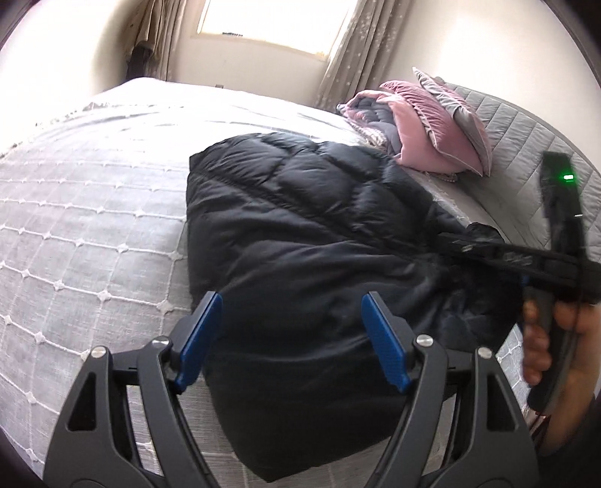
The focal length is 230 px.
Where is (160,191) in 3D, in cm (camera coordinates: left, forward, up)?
(20.8, 32.3, 7.5)

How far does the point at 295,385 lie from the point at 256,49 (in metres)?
2.595

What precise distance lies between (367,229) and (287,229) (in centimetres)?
7.5

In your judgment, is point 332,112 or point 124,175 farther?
point 332,112

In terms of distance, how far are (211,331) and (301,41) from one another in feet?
9.070

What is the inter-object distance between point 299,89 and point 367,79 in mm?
755

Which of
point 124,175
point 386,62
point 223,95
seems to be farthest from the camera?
point 386,62

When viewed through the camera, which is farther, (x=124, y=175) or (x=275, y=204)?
(x=124, y=175)

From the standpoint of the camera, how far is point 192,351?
0.072 metres

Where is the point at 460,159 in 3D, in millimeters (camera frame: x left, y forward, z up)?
(-776, 810, 362)

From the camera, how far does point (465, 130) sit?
747mm

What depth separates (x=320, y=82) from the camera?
2.065 m

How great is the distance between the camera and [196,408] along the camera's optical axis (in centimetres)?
14.3

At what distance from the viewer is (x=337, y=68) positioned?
73.12 inches

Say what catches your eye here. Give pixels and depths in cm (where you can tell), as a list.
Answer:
- grey padded headboard (526, 135)
- grey quilted bed (82, 195)
- black puffer jacket (300, 233): 18.1 cm

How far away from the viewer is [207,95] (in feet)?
3.016

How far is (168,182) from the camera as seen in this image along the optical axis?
34.3 cm

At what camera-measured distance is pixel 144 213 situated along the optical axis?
283 millimetres
